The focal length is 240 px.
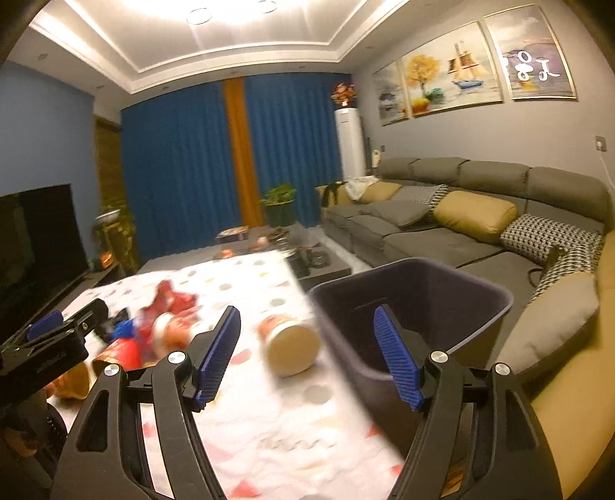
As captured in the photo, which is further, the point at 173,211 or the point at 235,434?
the point at 173,211

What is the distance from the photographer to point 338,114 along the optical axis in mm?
2990

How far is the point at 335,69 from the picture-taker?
2.816 meters

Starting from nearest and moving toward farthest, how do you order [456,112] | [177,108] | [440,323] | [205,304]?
[440,323] < [205,304] < [456,112] < [177,108]

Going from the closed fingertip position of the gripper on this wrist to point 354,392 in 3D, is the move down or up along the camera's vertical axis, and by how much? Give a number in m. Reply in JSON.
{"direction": "down", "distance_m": 0.120}

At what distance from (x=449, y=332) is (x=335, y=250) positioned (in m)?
2.190

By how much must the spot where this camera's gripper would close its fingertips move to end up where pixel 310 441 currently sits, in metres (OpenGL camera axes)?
(0.003, -0.148, -0.047)

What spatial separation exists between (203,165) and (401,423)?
3426mm

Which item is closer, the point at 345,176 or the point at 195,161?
the point at 195,161

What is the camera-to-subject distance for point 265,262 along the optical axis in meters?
0.647

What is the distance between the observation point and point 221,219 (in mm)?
3203

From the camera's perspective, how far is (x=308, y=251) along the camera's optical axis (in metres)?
1.389

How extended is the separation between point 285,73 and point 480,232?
10.928ft

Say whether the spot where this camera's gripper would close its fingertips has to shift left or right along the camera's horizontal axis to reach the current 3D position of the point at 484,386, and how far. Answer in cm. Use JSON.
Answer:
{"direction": "right", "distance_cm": 6.3}

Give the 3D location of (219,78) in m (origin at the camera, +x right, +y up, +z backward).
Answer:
(-1.235, 2.456, -2.552)

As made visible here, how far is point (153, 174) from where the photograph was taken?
2751 millimetres

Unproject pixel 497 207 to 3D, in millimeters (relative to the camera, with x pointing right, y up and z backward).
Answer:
(1201, 277, -1118)

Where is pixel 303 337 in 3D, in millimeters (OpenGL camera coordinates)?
(-3, -100, -265)

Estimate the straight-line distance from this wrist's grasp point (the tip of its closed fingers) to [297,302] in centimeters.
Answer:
31.3

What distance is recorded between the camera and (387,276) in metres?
0.402

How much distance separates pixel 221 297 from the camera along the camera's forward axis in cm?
48.5

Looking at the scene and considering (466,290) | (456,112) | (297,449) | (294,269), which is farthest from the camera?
(456,112)

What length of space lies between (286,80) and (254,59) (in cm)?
66.8

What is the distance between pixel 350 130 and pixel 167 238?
303.5cm

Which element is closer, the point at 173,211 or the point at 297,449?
the point at 297,449

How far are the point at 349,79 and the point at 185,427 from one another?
4182mm

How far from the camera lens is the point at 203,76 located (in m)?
2.343
